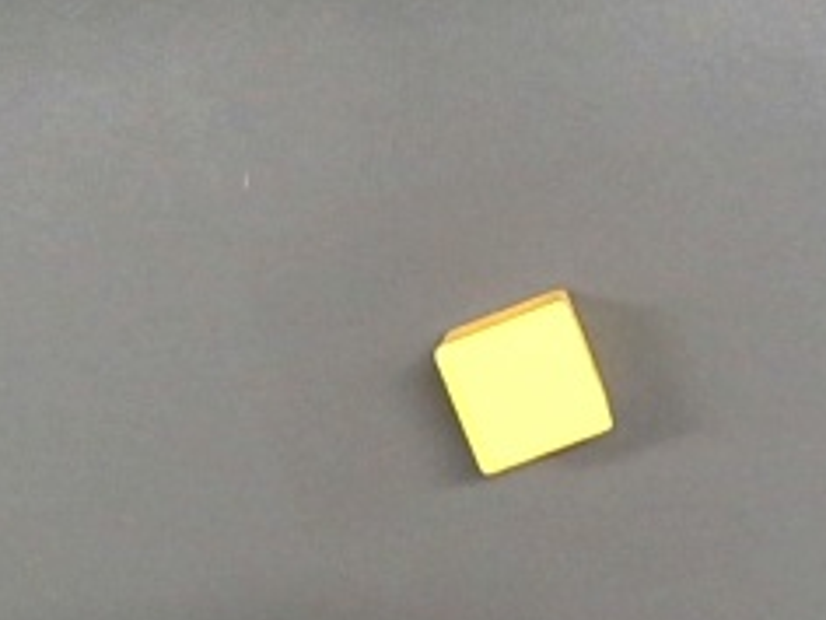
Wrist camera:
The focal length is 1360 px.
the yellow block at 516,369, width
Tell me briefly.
The width across the yellow block at 516,369 works out to 5.1 centimetres.

